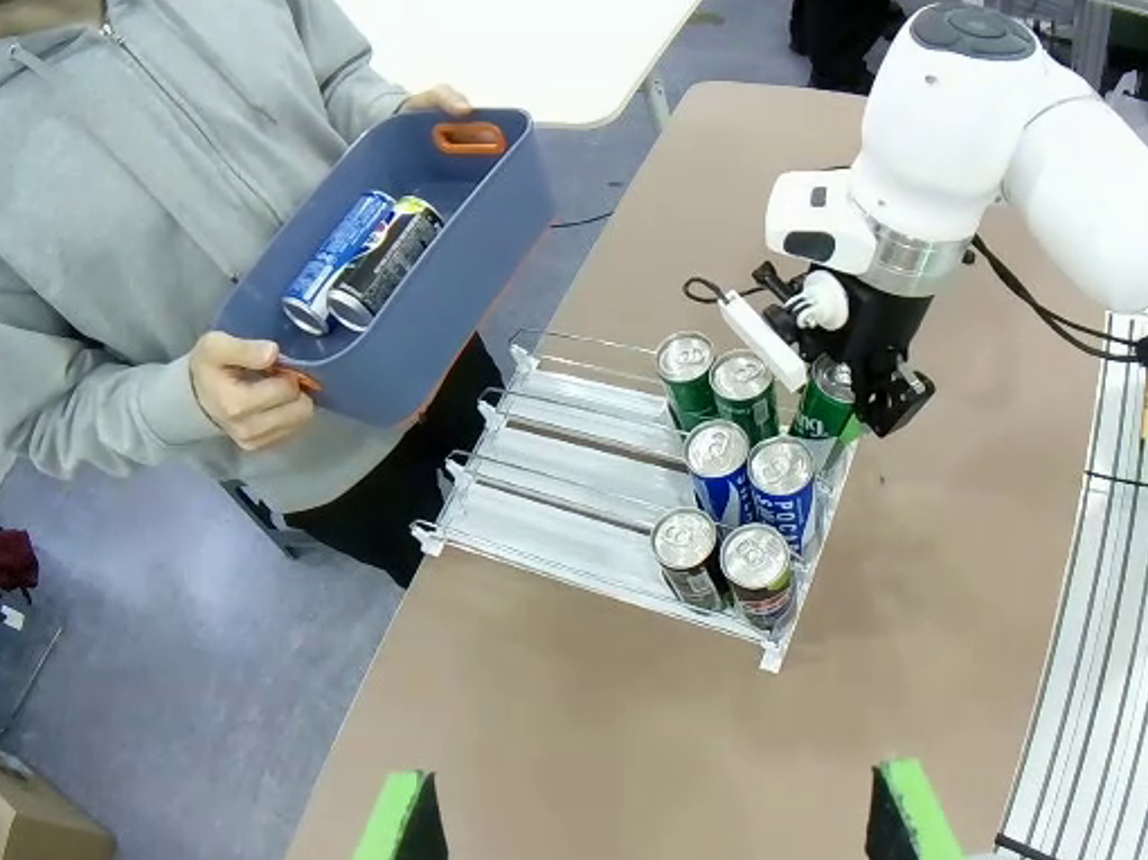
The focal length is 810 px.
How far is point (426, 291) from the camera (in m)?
0.551
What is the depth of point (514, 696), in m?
0.722
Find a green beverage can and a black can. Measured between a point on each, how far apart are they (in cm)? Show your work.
Green beverage can: pixel (741, 381), depth: about 64.2 cm
Black can: pixel (368, 284), depth: about 60.2 cm
Difference across the image: about 30.9 cm
Depth difference = 64.2 - 60.2 = 4.0 cm
Straight-line distance = sqrt(difference across the image^2 + depth difference^2) = sqrt(30.9^2 + 4.0^2) = 31.2 cm
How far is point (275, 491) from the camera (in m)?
0.834
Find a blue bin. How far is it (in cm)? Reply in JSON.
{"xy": [377, 377], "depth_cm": 54.7}
